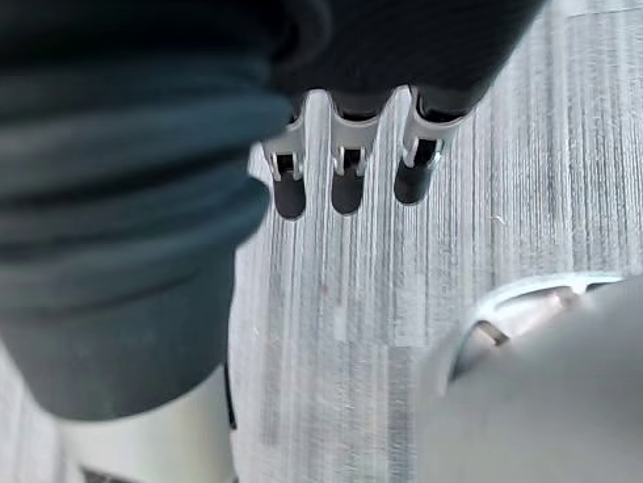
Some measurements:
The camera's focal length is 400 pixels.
Of the spot at pixel 201,432 and the spot at pixel 503,263, the more remote from the camera is the spot at pixel 503,263.
Seen from the camera, the spot at pixel 234,330 lies at a depth of 58 cm.
Relative to the camera, the spot at pixel 428,250 sits at a depth of 51 cm.
In camera coordinates, the spot at pixel 349,427 has a depth of 52 cm.
The z-distance from the camera to the spot at pixel 412,288 is 51 cm.
